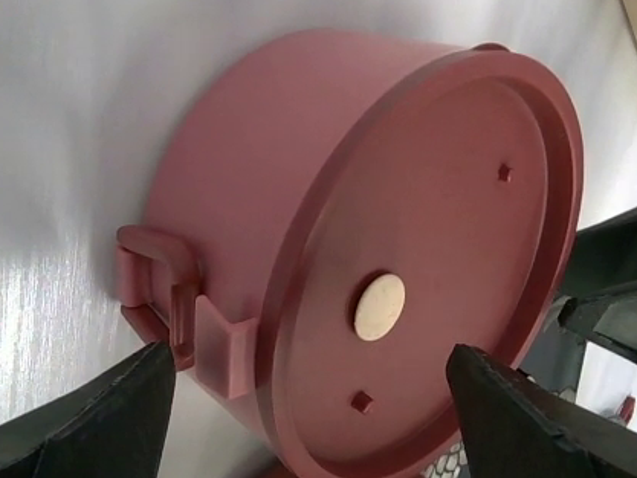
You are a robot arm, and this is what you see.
Question: Could you estimate how much farther the surface at (93, 203) is from the camera than the surface at (89, 440)?
[1] 11.7 centimeters
[2] 8.0 centimeters
Answer: [2]

Question: Could you estimate how much farther the surface at (539, 5) is from the camera than the surface at (46, 388)?
[1] 3.3 centimeters
[2] 19.4 centimeters
[3] 10.8 centimeters
[4] 6.0 centimeters
Answer: [3]

Question: Could you estimate how much farther the surface at (384, 434) is from the camera than the surface at (165, 45)?
[1] 3.3 centimeters
[2] 5.0 centimeters
[3] 2.1 centimeters
[4] 7.7 centimeters
Answer: [1]

Question: So how far away from us is the surface at (361, 399) in this picture?
[1] 83.5 centimeters
[2] 50.3 centimeters
[3] 30.3 centimeters
[4] 18.2 centimeters
Answer: [4]

Question: What's the 3D distance the surface at (165, 45) to the surface at (89, 440)?
[1] 11.7 centimeters
[2] 25.4 centimeters
Answer: [1]

